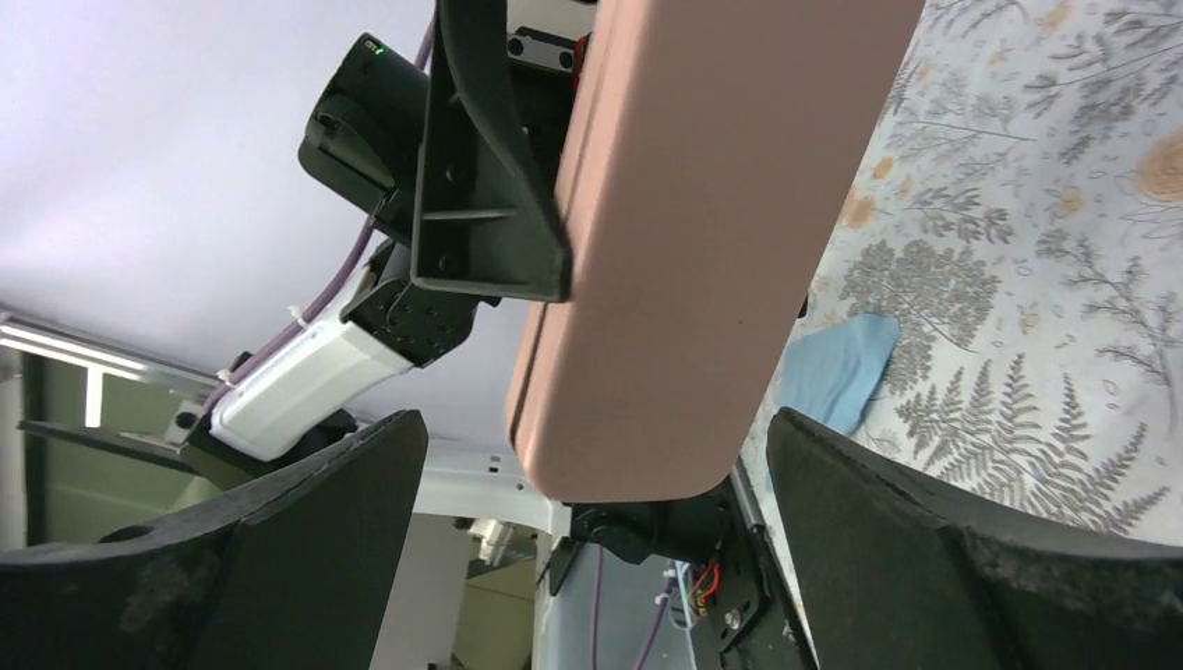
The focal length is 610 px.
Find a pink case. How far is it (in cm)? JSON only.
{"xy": [733, 90], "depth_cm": 13.4}
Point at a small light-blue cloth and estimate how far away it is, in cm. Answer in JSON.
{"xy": [836, 362], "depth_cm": 46.7}
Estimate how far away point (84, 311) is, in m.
0.746
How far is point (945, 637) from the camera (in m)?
0.073
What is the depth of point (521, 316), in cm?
76.3
